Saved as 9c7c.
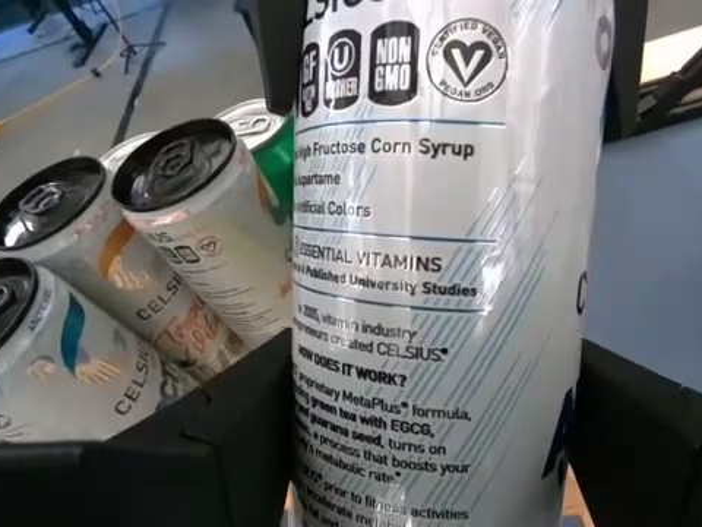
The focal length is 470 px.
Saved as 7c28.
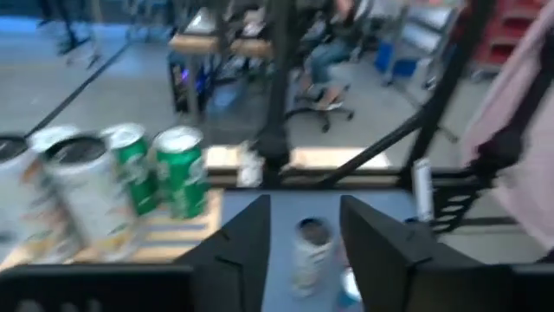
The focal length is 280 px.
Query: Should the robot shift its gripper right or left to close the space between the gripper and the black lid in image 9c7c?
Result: Left
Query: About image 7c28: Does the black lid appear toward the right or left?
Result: Left
